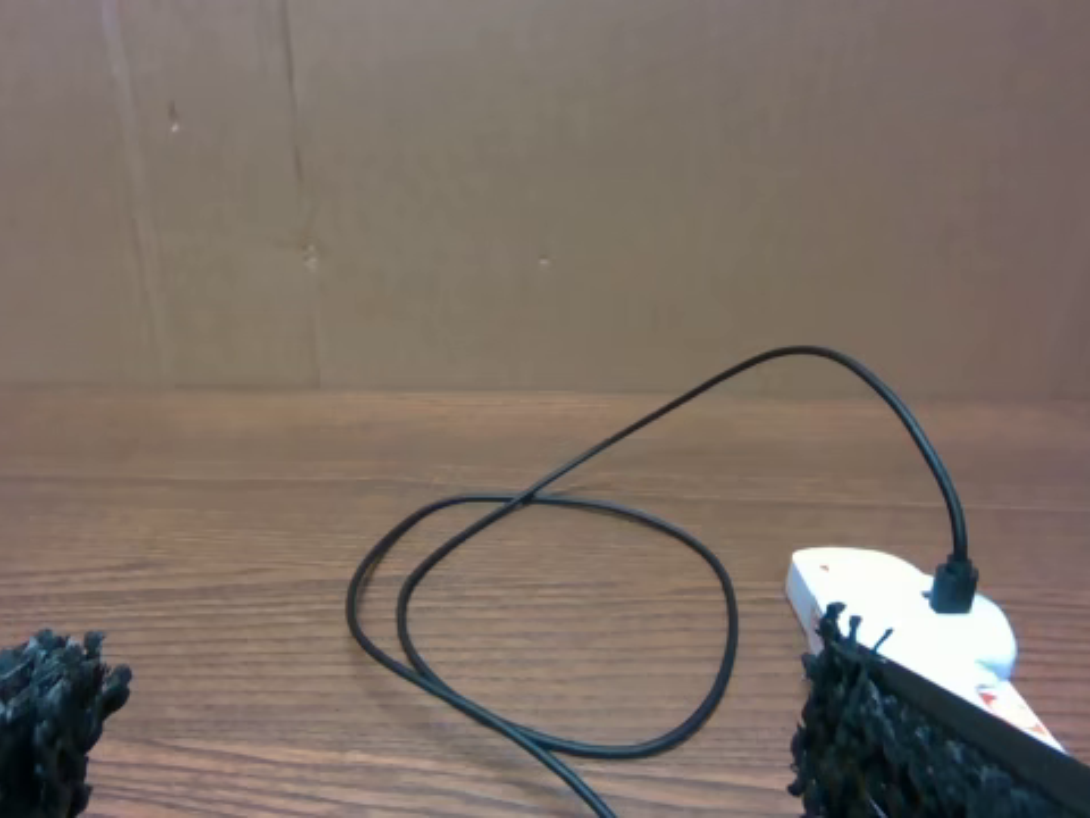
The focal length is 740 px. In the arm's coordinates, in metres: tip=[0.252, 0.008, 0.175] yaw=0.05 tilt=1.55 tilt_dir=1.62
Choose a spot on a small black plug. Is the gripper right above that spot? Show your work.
Small black plug: pixel (952, 591)
Going straight down, the gripper lands: below the image
Offset right in the image: about 0.191 m
Offset up in the image: about 0.158 m
Image right, in the arm's axes = (cos(yaw), sin(yaw)) = (cos(0.05), sin(0.05)) = (0.999, 0.050)
Image up, in the arm's axes = (-sin(yaw), cos(yaw)) = (-0.050, 0.999)
Move = offset right * image right + offset up * image up = 0.191 * (0.999, 0.050) + 0.158 * (-0.050, 0.999) = (0.183, 0.167) m
Goal = tip + move = (0.252, 0.008) + (0.183, 0.167) = (0.435, 0.175) m
Length of the move = sqrt(0.183^2 + 0.167^2) = 0.248 m
Lined up (within 0.02 m)? 0.248 >= 0.02, so no
